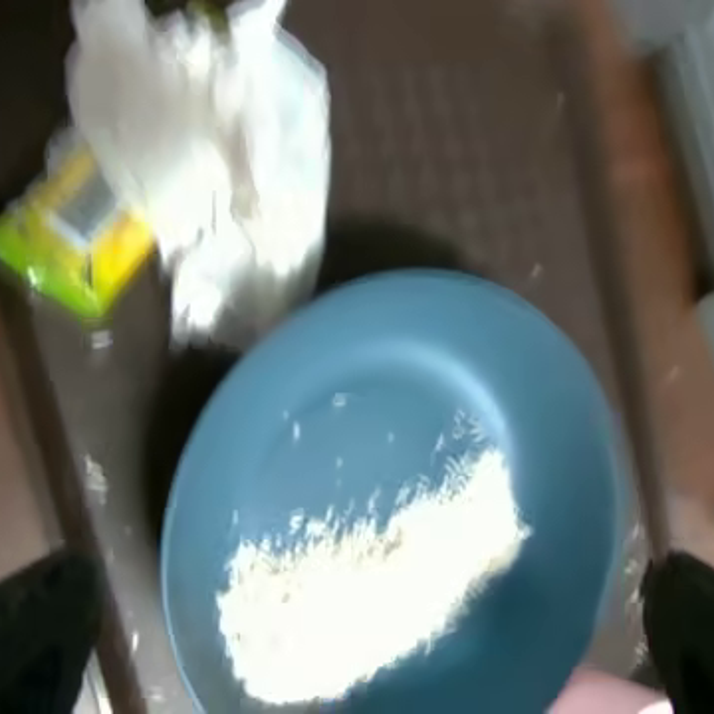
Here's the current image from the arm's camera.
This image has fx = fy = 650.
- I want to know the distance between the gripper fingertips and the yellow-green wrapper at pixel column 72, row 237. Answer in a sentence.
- From the end effector fingertips to the yellow-green wrapper at pixel column 72, row 237 it is 6.8 in.
